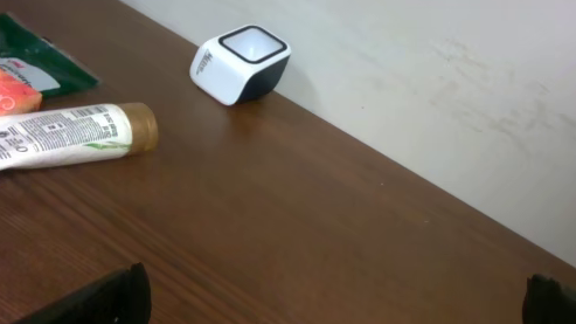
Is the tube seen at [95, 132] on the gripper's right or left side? Left.
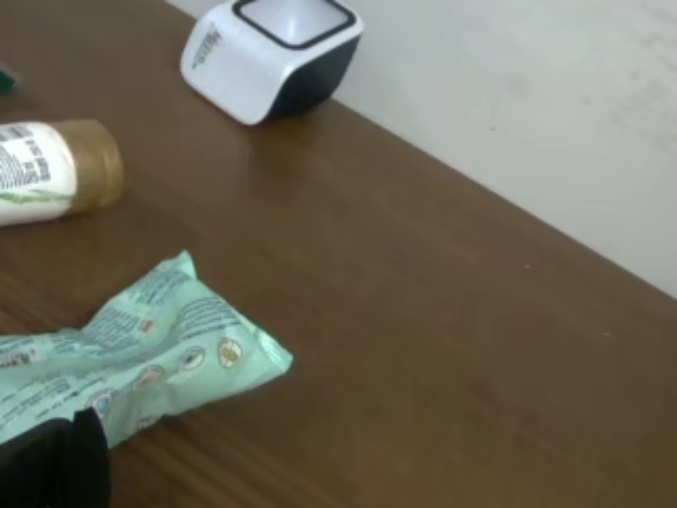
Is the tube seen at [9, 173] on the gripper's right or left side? Left.
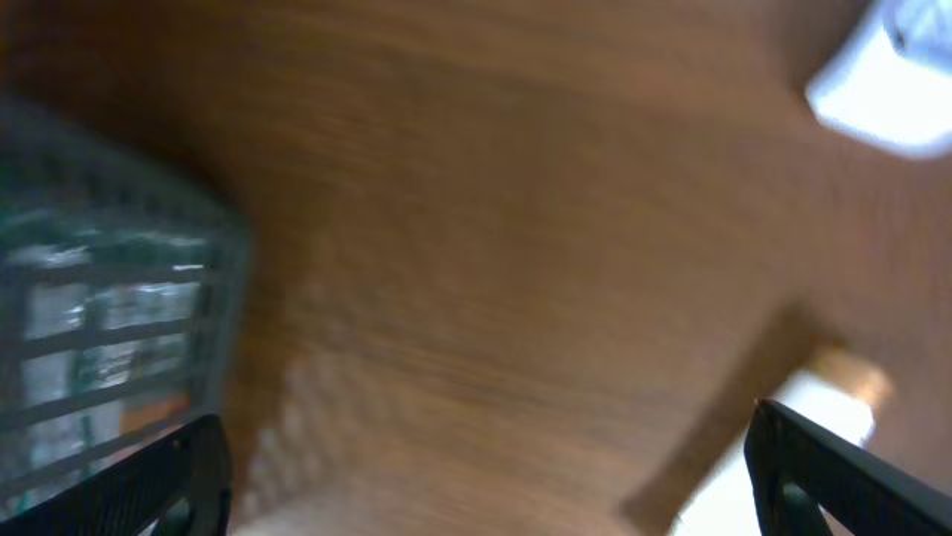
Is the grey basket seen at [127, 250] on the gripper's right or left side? Left.
